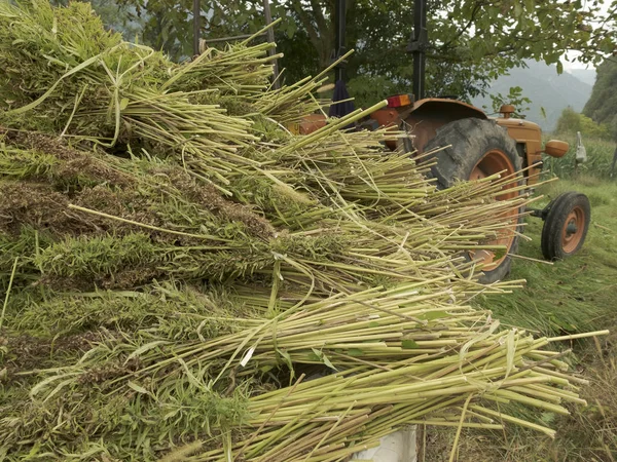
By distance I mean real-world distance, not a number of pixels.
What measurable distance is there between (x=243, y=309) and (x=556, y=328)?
2460 millimetres

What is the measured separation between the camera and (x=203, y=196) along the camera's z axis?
3.86ft

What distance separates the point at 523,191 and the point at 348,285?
10.2ft

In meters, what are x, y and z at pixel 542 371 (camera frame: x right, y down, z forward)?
(0.53, 0.32, 1.05)

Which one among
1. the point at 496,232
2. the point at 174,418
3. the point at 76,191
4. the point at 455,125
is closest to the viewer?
the point at 174,418

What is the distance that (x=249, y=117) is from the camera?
5.50 ft

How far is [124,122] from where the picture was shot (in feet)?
4.29

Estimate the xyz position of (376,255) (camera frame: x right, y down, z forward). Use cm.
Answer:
(21, 7, 141)

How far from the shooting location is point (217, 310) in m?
1.12

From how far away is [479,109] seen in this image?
3363 millimetres

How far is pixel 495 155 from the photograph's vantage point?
11.0ft

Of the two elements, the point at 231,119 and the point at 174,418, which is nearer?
the point at 174,418

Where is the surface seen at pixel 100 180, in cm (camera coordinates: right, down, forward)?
(-53, -13, 118)

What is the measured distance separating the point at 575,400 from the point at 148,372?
0.91 metres

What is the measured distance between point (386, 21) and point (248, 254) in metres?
6.68

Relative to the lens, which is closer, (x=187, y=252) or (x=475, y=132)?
(x=187, y=252)

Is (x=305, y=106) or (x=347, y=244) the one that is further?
(x=305, y=106)

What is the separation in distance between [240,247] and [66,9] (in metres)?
0.86

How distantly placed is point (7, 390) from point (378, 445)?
0.84 meters

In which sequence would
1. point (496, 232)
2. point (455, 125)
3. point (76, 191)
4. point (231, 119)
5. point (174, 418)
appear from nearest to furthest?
1. point (174, 418)
2. point (76, 191)
3. point (231, 119)
4. point (496, 232)
5. point (455, 125)

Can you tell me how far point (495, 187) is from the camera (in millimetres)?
1996

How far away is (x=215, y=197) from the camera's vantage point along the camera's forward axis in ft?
3.90

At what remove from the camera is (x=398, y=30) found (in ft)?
22.9
